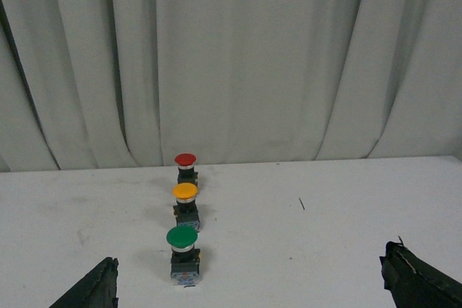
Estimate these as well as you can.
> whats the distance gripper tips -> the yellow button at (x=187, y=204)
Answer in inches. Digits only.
15.7
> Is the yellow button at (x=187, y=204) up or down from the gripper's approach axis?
down
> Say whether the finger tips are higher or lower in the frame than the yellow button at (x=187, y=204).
lower
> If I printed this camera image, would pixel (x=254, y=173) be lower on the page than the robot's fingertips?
no
